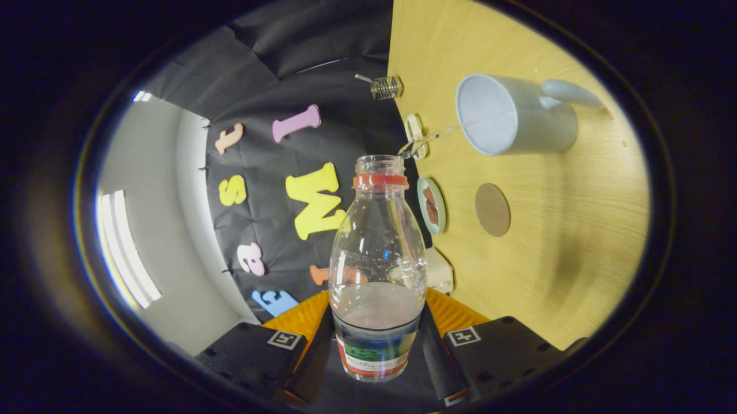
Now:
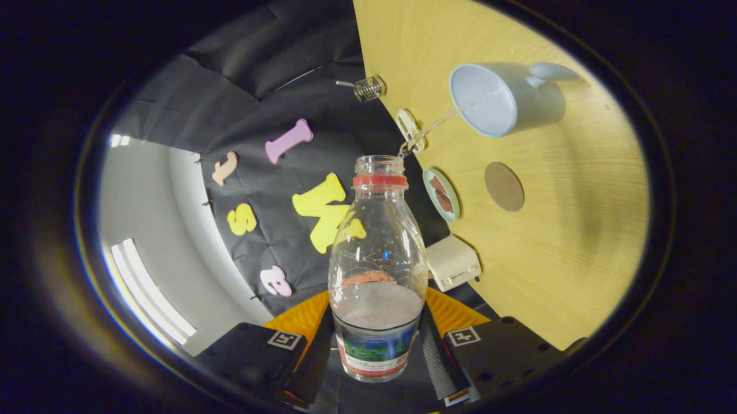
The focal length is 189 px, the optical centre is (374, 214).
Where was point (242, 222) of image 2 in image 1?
[232, 193]
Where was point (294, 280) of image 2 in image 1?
[269, 261]
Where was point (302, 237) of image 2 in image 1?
[287, 220]
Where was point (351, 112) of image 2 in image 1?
[363, 107]
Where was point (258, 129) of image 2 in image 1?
[270, 106]
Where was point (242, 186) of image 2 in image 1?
[240, 158]
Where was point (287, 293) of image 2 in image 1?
[259, 272]
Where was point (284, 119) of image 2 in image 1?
[297, 102]
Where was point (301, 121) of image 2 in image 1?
[314, 106]
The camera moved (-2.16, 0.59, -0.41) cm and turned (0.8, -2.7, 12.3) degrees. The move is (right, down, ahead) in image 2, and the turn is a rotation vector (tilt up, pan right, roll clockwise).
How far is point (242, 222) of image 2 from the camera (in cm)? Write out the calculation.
In image 1: (232, 193)
Lens distortion: too large to triangulate
Estimated depth ≈ 98.6 cm
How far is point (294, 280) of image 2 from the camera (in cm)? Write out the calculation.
In image 1: (269, 261)
Lens distortion: too large to triangulate
Estimated depth ≈ 99.3 cm
